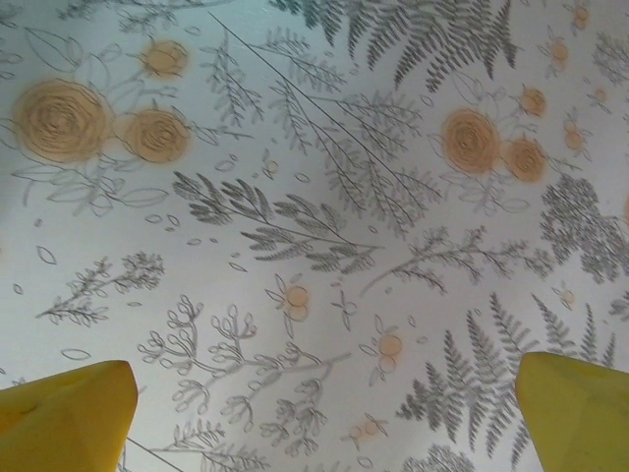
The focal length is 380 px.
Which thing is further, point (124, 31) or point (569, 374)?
point (124, 31)

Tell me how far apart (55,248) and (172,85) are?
0.094 metres

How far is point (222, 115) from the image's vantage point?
19.3 cm

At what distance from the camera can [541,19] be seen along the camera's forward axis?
0.825 ft

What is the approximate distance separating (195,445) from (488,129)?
23.8cm

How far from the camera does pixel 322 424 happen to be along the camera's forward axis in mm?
194

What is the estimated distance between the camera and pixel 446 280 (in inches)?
8.60

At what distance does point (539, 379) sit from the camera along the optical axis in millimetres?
85

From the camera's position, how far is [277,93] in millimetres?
201

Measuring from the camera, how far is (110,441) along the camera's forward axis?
3.34 inches

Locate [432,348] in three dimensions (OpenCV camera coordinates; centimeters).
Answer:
(6.4, 6.2, 21.3)

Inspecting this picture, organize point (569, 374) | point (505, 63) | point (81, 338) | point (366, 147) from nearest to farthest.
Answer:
1. point (569, 374)
2. point (81, 338)
3. point (366, 147)
4. point (505, 63)

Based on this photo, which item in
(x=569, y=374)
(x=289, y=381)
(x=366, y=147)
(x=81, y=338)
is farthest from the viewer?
(x=366, y=147)

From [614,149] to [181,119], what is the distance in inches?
11.03

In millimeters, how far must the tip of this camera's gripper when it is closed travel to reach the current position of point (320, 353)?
106

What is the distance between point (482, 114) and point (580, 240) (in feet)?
0.344

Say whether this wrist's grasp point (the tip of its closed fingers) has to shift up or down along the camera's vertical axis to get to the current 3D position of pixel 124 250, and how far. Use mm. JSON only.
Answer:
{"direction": "up", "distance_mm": 28}

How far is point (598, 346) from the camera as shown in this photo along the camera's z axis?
0.243 m

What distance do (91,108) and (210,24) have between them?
0.239 feet

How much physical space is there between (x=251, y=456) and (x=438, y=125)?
20.5 centimetres

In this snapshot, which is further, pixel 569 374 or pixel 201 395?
pixel 201 395

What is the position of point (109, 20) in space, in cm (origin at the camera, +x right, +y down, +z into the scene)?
(-10.0, -10.4, 18.2)

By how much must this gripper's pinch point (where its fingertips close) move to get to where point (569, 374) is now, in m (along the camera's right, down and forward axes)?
(0.049, -0.007, -0.017)

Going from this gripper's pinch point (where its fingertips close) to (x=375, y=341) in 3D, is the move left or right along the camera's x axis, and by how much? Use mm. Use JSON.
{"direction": "right", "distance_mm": 29}

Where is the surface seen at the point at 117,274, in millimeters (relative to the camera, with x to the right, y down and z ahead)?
(-92, 18, 175)

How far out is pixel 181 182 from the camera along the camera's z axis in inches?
7.28
